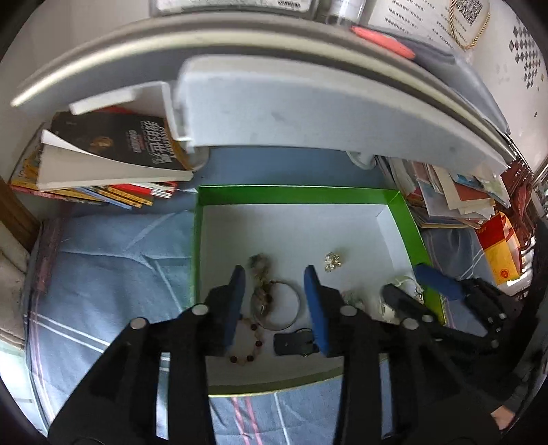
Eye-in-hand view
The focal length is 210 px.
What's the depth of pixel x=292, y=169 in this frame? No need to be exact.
0.37 m
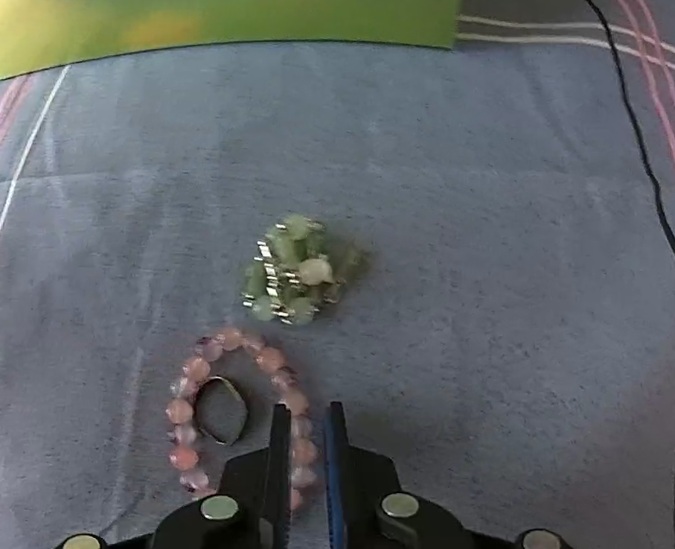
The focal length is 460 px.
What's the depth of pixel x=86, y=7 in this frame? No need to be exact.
0.17 m
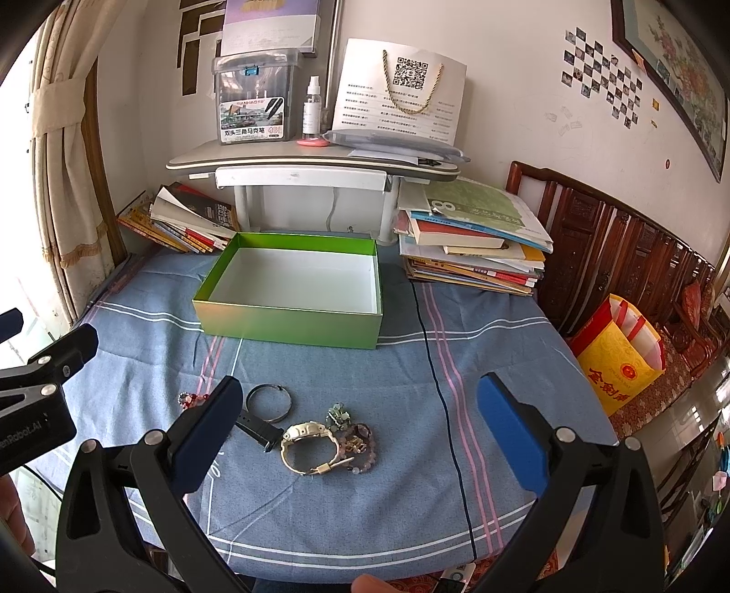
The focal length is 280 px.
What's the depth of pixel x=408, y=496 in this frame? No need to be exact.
0.25 m
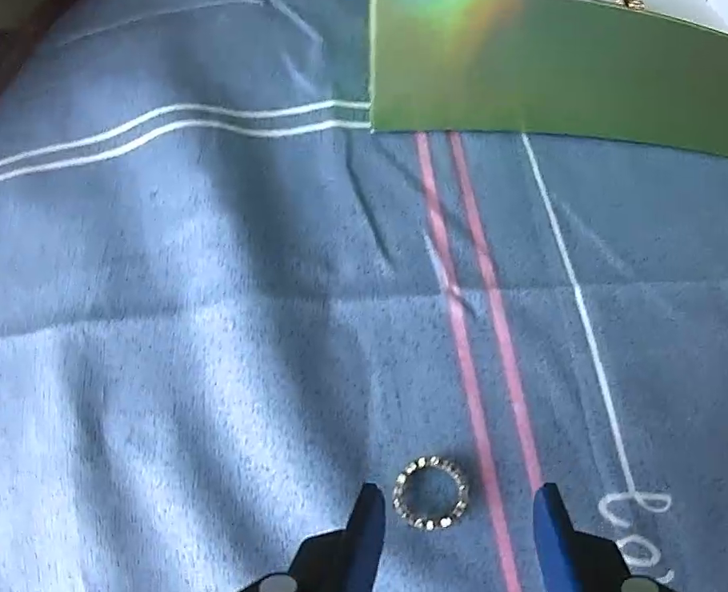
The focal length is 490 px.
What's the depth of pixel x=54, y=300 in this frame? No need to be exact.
0.18 m
